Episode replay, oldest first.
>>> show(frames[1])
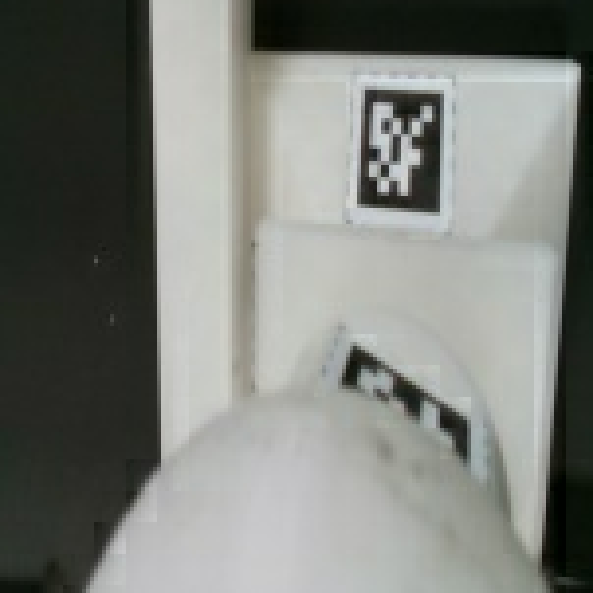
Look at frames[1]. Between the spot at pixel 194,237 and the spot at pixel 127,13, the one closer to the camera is the spot at pixel 194,237.
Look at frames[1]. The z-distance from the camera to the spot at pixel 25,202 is 20.3 cm.
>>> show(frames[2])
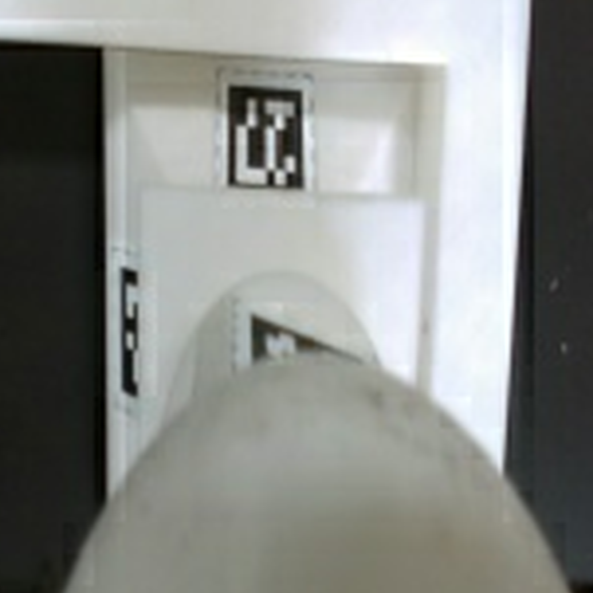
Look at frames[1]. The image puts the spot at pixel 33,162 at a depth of 20.0 cm.
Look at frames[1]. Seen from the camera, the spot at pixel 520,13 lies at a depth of 17.3 cm.
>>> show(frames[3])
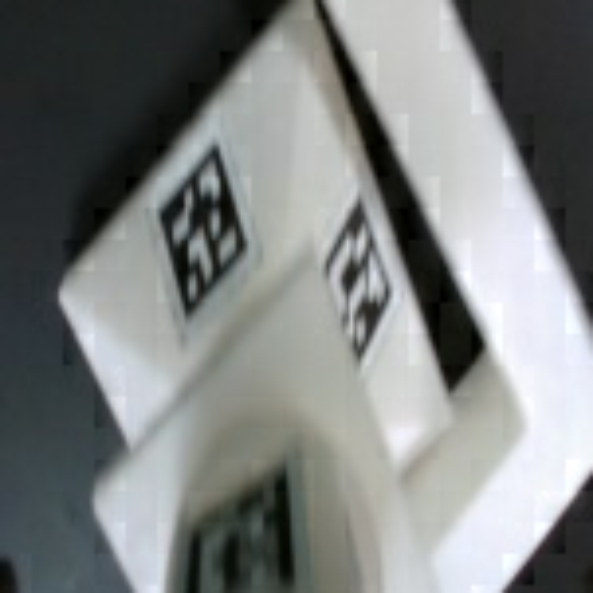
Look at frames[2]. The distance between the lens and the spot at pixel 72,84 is 17.6 cm.
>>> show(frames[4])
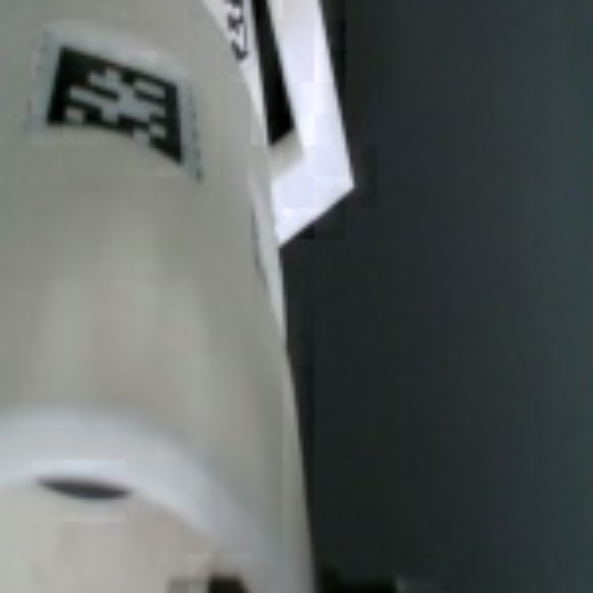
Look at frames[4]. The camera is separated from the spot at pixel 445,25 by 34.0 cm.
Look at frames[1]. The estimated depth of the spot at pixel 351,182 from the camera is 16.6 cm.
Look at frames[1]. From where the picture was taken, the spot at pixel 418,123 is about 16.6 cm away.
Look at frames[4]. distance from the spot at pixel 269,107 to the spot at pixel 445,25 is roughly 9.9 cm
